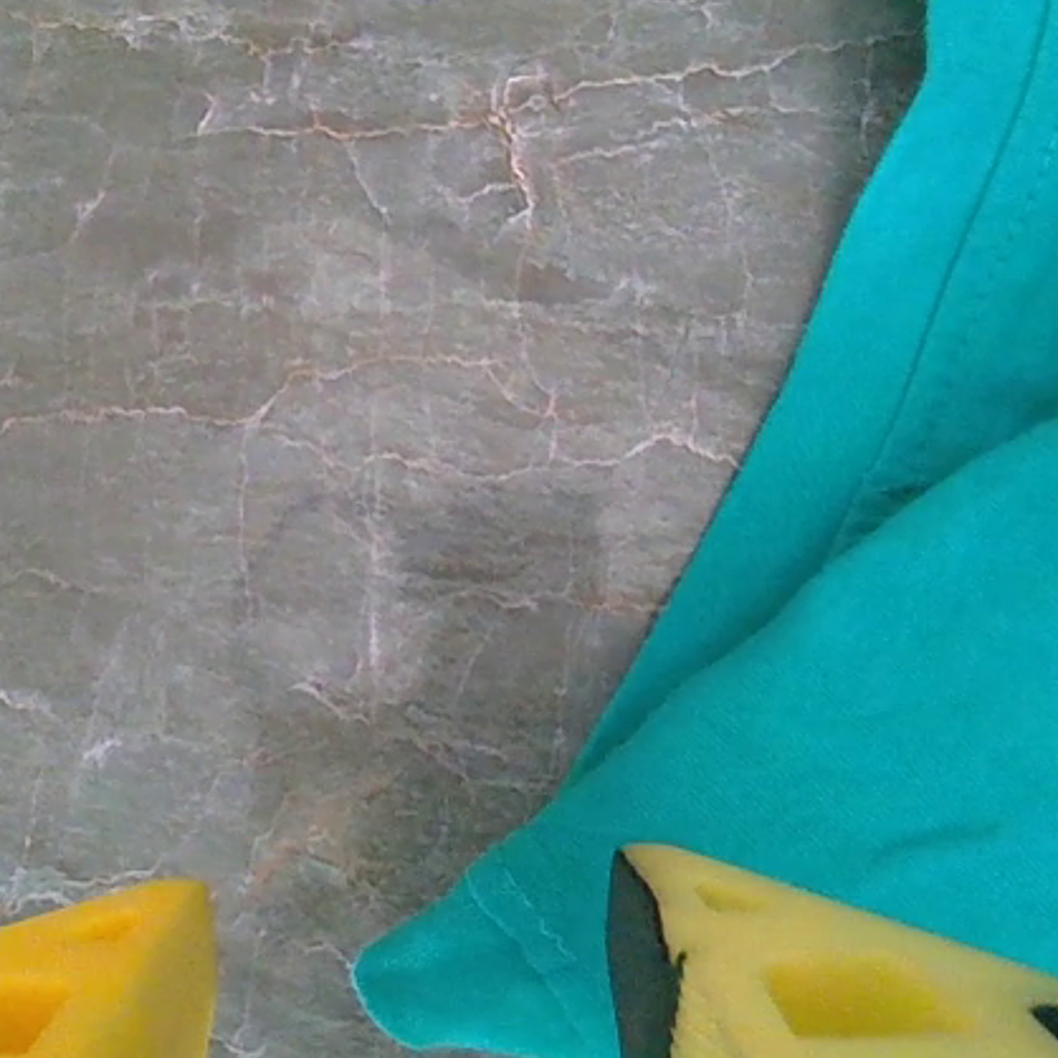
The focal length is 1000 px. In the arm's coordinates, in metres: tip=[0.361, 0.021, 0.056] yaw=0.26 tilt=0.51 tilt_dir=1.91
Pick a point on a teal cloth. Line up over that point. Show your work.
Teal cloth: at (917, 694)
Going straight down, the gripper lands at: (426, 800)
Error right in the picture ≈ 0.061 m
Error up in the picture ≈ 0.015 m
Picture right, in the arm's axes = (cos(yaw), sin(yaw)) = (cos(0.26), sin(0.26)) = (0.966, 0.257)
Picture up, in the arm's axes = (-sin(yaw), cos(yaw)) = (-0.257, 0.966)
Move = error right × picture right + error up × picture up = 0.061 × (0.966, 0.257) + 0.015 × (-0.257, 0.966) = (0.055, 0.030) m
Target = tip + move = (0.361, 0.021) + (0.055, 0.030) = (0.416, 0.051) m
Length of the move = √(0.055² + 0.030²) = 0.063 m
Lined up before moving (within 0.02 m)? 0.063 ≥ 0.02, so no
